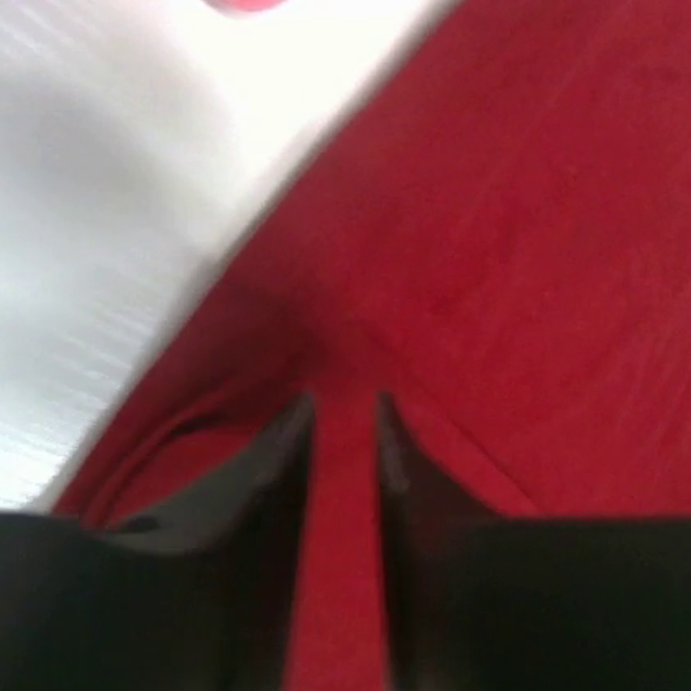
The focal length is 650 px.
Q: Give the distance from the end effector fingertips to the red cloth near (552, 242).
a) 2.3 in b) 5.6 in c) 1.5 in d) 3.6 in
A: b)
